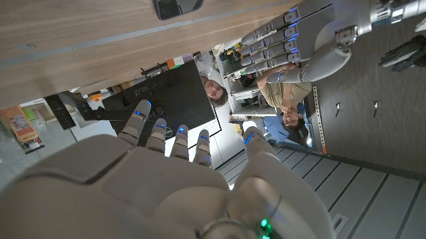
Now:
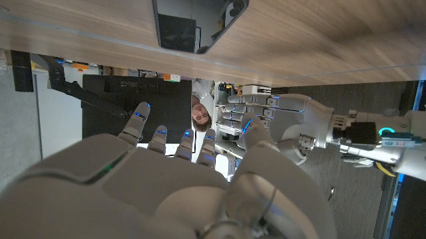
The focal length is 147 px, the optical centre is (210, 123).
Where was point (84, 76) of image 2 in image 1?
[102, 100]
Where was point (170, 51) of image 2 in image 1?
[168, 24]
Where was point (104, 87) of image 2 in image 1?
[122, 102]
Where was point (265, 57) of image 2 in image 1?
out of view
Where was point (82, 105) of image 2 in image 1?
[113, 126]
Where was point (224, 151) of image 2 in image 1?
[248, 117]
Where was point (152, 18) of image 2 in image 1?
out of view
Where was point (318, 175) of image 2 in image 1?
[355, 97]
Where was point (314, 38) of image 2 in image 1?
out of view
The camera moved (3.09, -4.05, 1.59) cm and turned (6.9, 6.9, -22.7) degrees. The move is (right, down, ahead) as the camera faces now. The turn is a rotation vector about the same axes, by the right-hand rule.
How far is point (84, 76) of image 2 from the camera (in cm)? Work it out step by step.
Match in image 1: (102, 100)
Lens distortion: small
With the camera's turn undone = (102, 100) rotated by (-6.9, -6.9, 22.7) degrees = (92, 70)
Disparity in x = 92 - 84 = 8 px, too small to triangulate
Estimated depth ≈ 84.3 cm
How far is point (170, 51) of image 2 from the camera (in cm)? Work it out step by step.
Match in image 1: (168, 24)
Lens distortion: small, but non-square pixels can throw off triangulation
Estimated depth ≈ 30.0 cm
